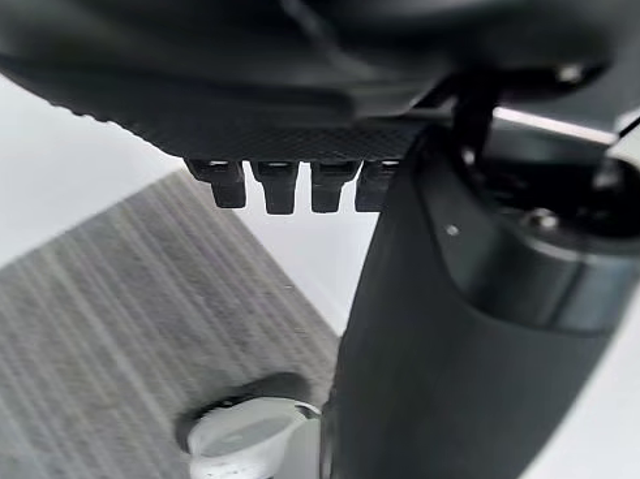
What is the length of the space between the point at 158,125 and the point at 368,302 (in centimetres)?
4.6

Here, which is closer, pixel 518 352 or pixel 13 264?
pixel 518 352

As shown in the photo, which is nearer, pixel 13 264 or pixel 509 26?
pixel 509 26

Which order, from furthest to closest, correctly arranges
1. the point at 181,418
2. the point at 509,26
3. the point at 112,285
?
the point at 112,285
the point at 181,418
the point at 509,26

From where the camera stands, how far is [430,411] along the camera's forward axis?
60 mm

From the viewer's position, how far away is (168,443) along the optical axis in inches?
21.12

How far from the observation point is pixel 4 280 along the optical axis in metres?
0.582

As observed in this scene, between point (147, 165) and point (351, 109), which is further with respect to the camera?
point (147, 165)

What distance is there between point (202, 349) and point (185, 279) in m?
0.119

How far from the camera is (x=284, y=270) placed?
66.1 centimetres

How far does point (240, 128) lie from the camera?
0.215 feet

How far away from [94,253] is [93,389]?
0.215 meters

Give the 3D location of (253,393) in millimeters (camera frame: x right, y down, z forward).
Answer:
(-101, 235, 580)

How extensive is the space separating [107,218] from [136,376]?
0.272m

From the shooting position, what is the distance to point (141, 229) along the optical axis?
25.75 inches

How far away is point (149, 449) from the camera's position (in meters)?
0.529

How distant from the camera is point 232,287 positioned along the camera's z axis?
640 mm

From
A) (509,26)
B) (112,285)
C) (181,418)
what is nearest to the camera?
(509,26)

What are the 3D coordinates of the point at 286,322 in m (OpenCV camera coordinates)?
(-0.055, 0.136, 0.632)

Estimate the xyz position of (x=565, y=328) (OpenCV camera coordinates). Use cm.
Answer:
(2.9, 1.1, 4.7)

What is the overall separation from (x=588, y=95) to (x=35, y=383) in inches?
27.30

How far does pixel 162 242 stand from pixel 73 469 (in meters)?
0.347

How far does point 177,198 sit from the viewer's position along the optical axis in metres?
0.689
